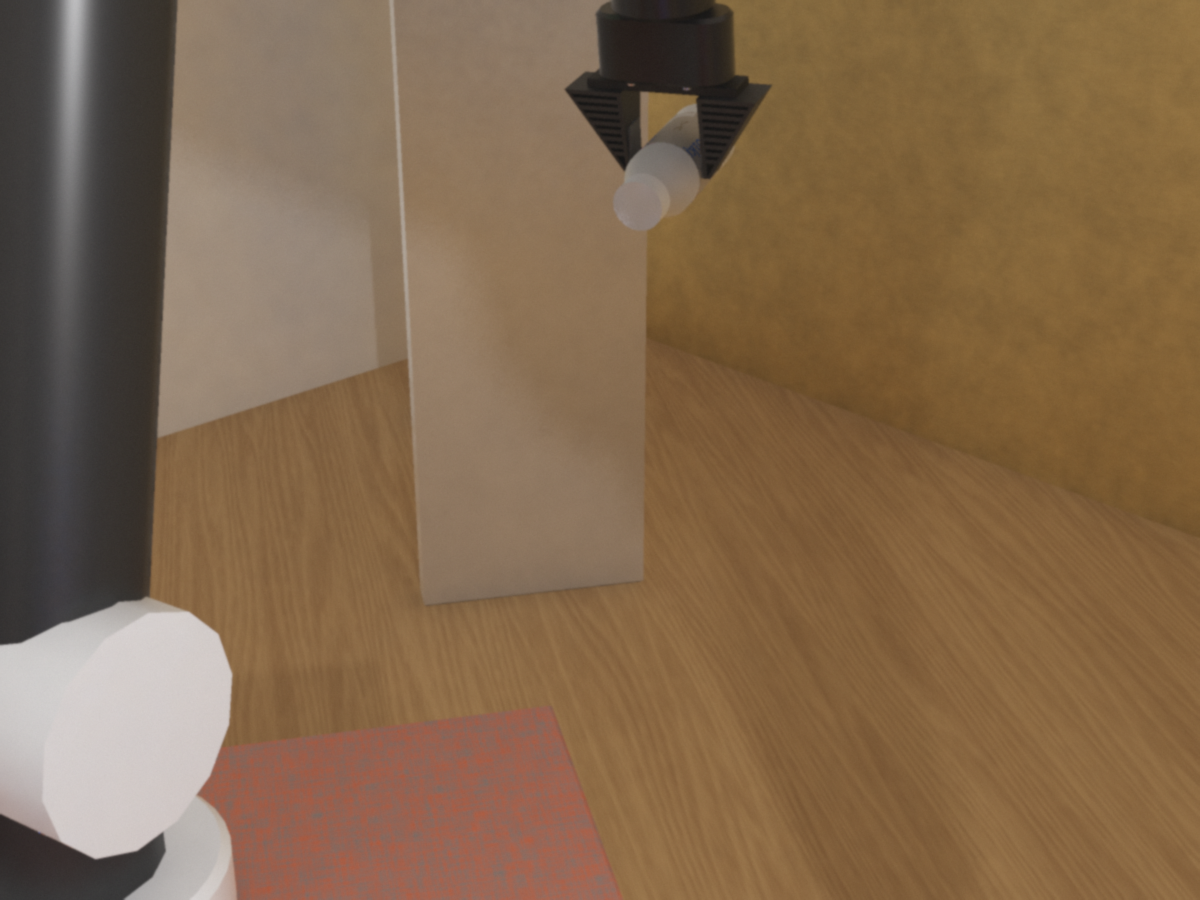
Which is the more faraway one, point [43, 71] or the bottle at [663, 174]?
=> the bottle at [663, 174]
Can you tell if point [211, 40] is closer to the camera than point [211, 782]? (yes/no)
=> no
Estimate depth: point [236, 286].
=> approximately 3.02m
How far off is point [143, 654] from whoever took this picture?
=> approximately 0.63m
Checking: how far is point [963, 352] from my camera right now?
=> approximately 2.87m
